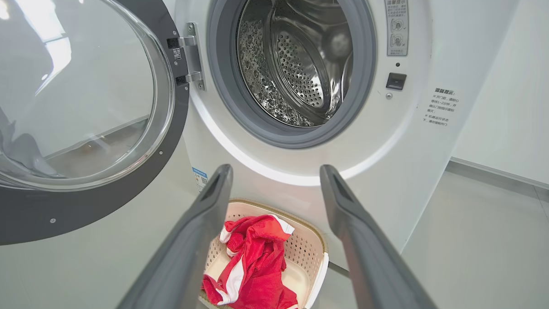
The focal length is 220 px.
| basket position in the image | 307,251 |
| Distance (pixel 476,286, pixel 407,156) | 0.474 m. |
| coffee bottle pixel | Coffee bottle not found. |
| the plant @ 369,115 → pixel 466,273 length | Not visible. |
